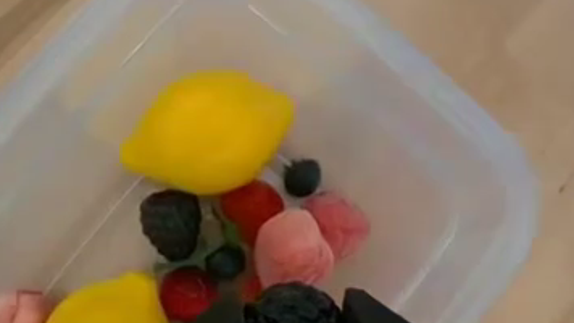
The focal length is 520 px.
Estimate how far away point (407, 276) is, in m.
0.219
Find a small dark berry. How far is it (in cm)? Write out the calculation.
Location: (228, 260)
Edge pixels: (209, 271), (244, 254)
Size in the image = sqrt((244 - 209)**2 + (271 - 254)**2) = 39 px
Real size ~ 1.5 cm
Distance = focal length * real size / size in the image = 520 * 1.5 / 39 = 20.0 cm
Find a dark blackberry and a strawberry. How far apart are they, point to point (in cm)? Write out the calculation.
Dark blackberry: pixel (170, 209), depth ~ 19.1 cm
Strawberry: pixel (252, 202), depth ~ 19.2 cm
Offset in the image plane ~ 3.0 cm
Depth offset = 19.2 - 19.1 = 0.1 cm
Straight-line distance = sqrt(offset in the image plane**2 + depth offset**2) = sqrt(3.0**2 + 0.1**2) = 3.0 cm
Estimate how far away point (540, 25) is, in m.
0.228
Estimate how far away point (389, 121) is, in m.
0.221
